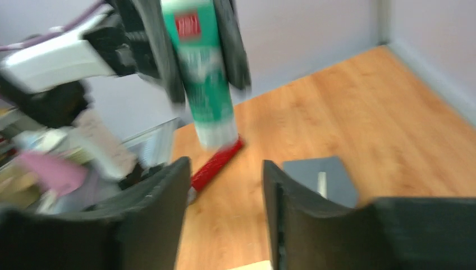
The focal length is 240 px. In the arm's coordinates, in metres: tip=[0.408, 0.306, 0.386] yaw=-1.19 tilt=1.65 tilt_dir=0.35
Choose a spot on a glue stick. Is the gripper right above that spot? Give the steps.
Glue stick: pixel (189, 14)
Spot straight below the gripper: (225, 162)
Gap right in the picture ≈ 0.024 m (measured in the arm's xy plane; from this camera angle, the point appears left of the landing spot)
Gap up in the picture ≈ -0.004 m
Picture right, in the arm's axes = (cos(yaw), sin(yaw)) = (cos(-1.19), sin(-1.19)) = (0.372, -0.928)
Picture up, in the arm's axes = (-sin(yaw), cos(yaw)) = (0.928, 0.372)
Move = gap right × picture right + gap up × picture up = 0.024 × (0.372, -0.928) + (-0.004) × (0.928, 0.372) = (0.005, -0.024) m
Goal = tip + move = (0.408, 0.306) + (0.005, -0.024) = (0.413, 0.282) m
Distance to move = √(0.005² + (-0.024)²) = 0.025 m
Lined up (within 0.02 m)? 0.025 ≥ 0.02, so no
